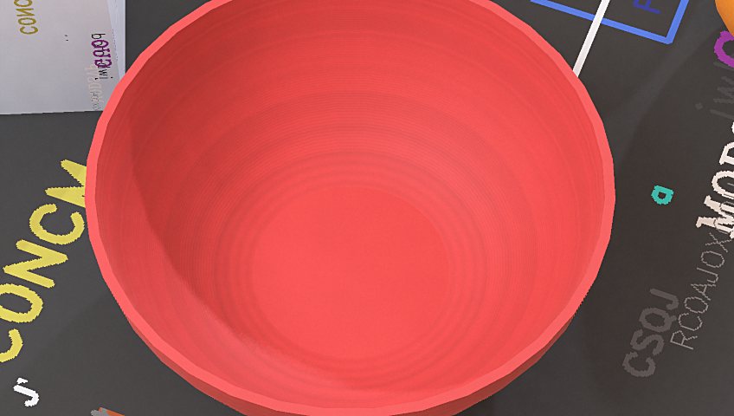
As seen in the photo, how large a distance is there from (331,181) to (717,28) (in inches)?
5.61

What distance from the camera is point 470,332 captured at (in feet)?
2.283

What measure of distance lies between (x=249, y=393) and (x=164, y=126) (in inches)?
4.34

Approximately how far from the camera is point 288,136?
2.385 ft

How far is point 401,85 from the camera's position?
725 mm

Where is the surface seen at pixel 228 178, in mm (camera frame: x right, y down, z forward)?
(-43, -9, 719)

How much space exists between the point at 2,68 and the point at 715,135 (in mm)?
229

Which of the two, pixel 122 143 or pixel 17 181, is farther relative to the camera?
pixel 17 181

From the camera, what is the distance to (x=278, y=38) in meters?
0.716

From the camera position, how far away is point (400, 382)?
687 mm

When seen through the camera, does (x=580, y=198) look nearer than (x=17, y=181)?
Yes

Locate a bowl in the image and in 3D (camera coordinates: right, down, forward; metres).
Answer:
[350,203], at (-0.005, -0.002, 0.723)

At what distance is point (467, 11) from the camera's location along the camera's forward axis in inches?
27.63

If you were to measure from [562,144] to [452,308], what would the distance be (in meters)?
0.060

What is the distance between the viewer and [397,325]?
2.298ft

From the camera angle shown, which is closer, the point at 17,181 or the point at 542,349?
the point at 542,349

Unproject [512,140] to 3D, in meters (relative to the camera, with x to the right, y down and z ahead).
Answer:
(0.045, -0.021, 0.712)

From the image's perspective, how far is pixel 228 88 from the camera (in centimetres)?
71.6
